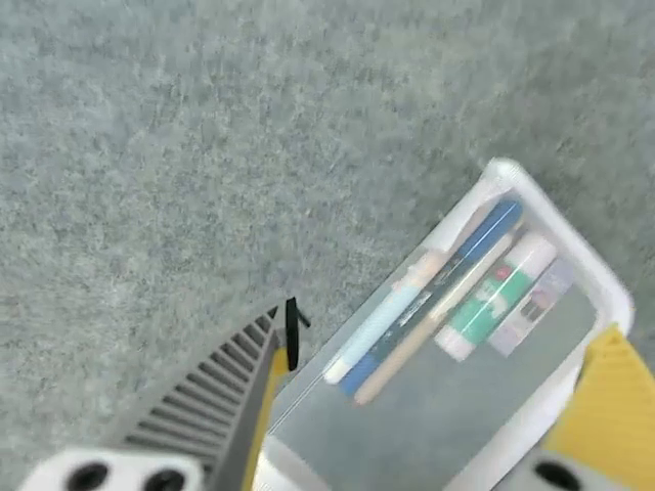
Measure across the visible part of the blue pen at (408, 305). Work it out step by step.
True size ≈ 14.4 cm
Edge pixels: (327, 381), (519, 203)
Size in pixels = sqrt((519 - 327)^2 + (381 - 203)^2) = 262 px
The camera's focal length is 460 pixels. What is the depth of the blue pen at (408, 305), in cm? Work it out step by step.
Distance = focal length * true size / size in pixels = 460 * 14.4 / 262 = 25.3 cm
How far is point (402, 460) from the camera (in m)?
0.264
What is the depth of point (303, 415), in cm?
25.5
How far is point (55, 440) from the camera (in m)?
0.243
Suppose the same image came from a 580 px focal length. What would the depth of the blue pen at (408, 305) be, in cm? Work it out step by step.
Distance = focal length * true size / size in pixels = 580 * 14.4 / 262 = 31.9 cm
